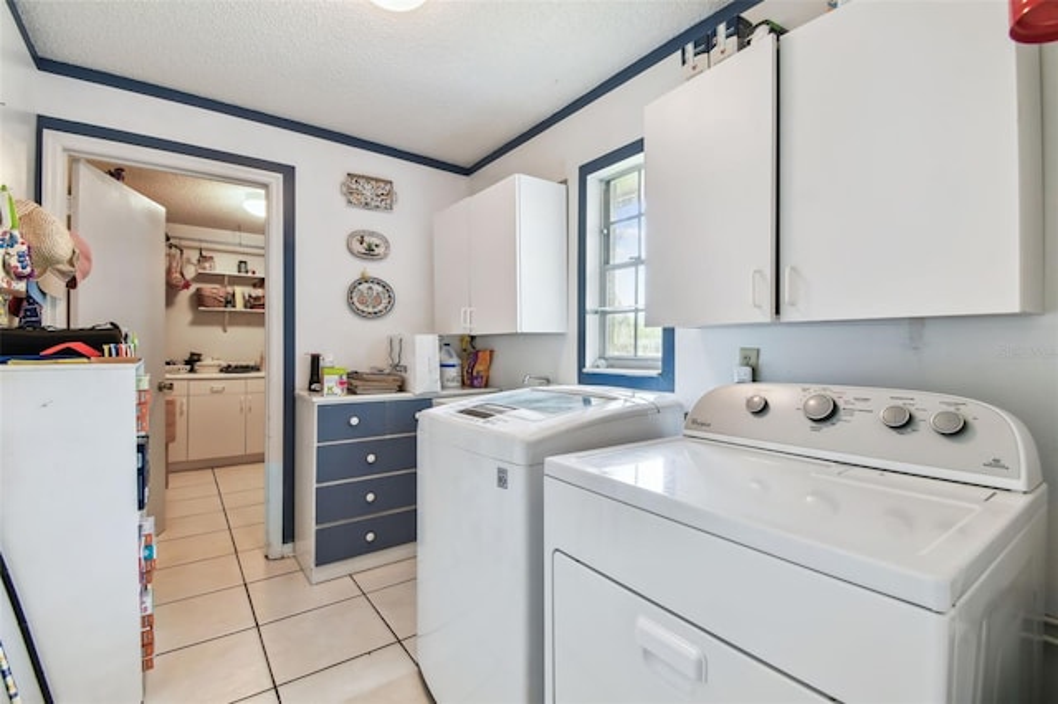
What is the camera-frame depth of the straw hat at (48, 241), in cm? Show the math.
Edge pixels: (28, 199), (62, 296)
True span parallel to the image plane ≈ 35.3 cm
Span in pixels = sqrt((62 - 28)^2 + (296 - 199)^2) = 103 px
Focal length ≈ 480 px
Depth = focal length * true span / span in pixels = 480 * 35.3 / 103 = 164.5 cm
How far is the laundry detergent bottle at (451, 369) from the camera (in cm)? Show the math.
Edge pixels: (449, 342), (449, 389)
True span parallel to the image plane ≈ 29.8 cm
Span in pixels = 389 - 342 = 47 px
Depth = focal length * true span / span in pixels = 480 * 29.8 / 47 = 304.3 cm
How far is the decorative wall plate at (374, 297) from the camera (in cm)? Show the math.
Edge pixels: (346, 297), (395, 297)
True span parallel to the image plane ≈ 32.0 cm
Span in pixels = 395 - 346 = 49 px
Depth = focal length * true span / span in pixels = 480 * 32.0 / 49 = 313.5 cm
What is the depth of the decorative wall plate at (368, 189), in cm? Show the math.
Edge pixels: (341, 188), (395, 197)
True span parallel to the image plane ≈ 35.6 cm
Span in pixels = sqrt((395 - 341)^2 + (197 - 188)^2) = 55 px
Depth = focal length * true span / span in pixels = 480 * 35.6 / 55 = 310.7 cm
